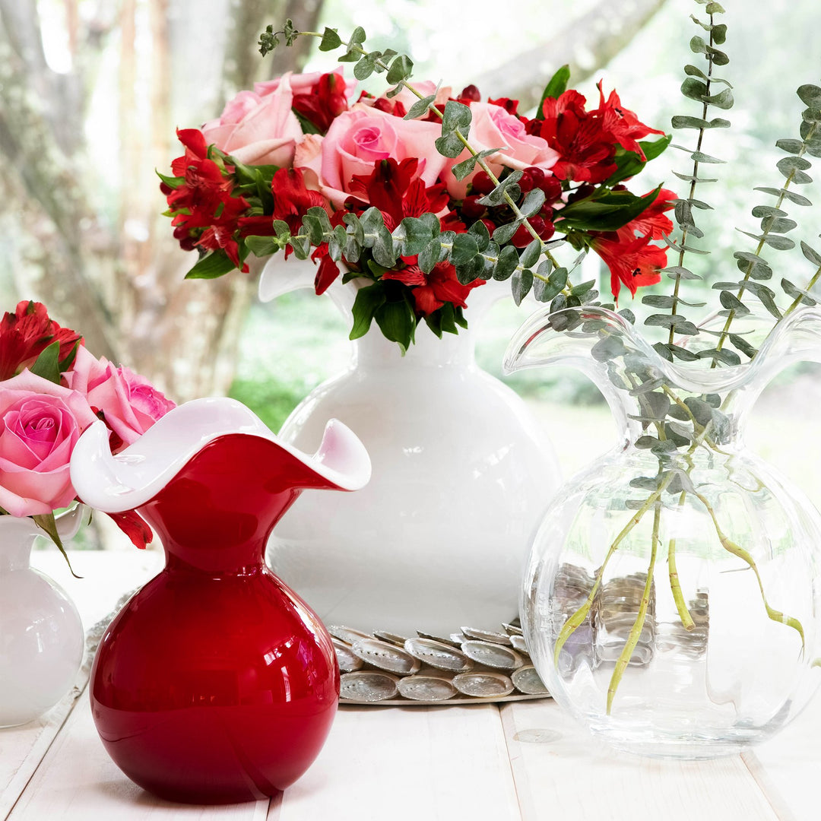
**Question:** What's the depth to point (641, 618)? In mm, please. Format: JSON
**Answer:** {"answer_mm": 881}

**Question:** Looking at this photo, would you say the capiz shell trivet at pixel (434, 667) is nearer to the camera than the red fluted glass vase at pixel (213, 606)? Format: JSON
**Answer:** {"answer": false}

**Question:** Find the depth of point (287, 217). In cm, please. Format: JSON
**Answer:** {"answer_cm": 96.6}

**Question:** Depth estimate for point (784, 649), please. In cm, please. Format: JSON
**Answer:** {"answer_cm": 87.3}

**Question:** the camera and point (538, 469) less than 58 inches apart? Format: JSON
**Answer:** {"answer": true}

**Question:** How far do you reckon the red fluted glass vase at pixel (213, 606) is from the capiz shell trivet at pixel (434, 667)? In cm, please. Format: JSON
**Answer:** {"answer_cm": 18.7}

